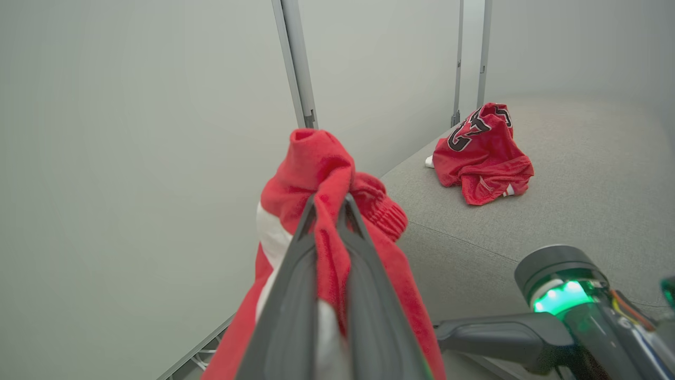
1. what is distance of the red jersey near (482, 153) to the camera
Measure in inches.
About 18.8 inches.
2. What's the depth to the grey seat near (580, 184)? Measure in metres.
0.443 metres or so.
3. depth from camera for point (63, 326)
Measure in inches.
I'd estimate 16.1 inches.
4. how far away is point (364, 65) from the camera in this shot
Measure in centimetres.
Close to 85.2 centimetres.
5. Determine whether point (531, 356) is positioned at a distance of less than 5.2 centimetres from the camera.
No.
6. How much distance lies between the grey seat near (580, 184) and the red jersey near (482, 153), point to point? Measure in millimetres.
176 millimetres
